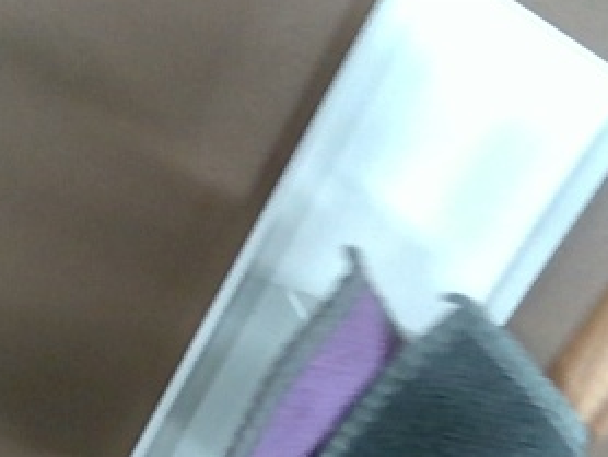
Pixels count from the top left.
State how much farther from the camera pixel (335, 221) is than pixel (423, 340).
Roughly 123 mm.
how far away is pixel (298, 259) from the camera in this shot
Roughly 306 mm.
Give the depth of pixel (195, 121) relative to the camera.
Roughly 280 mm.
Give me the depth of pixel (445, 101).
Roughly 298 mm.
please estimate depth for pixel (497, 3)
Roughly 289 mm.
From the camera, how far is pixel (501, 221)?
Roughly 319 mm.
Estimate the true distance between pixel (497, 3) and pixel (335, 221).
Roughly 89 mm.
